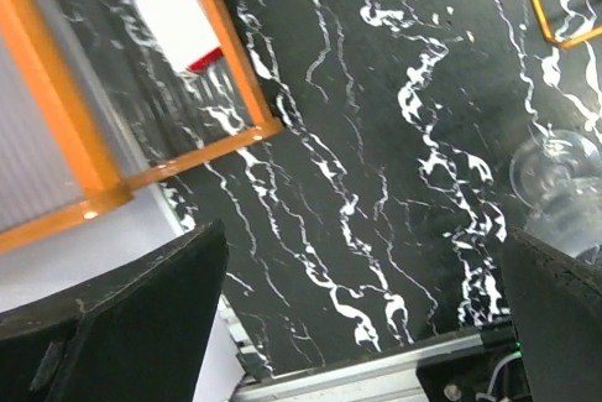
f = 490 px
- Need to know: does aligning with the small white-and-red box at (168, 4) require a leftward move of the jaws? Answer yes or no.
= yes
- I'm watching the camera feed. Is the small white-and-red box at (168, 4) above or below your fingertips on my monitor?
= above
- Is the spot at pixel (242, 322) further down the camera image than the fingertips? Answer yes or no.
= yes
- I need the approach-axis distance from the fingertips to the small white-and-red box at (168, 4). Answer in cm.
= 25.8
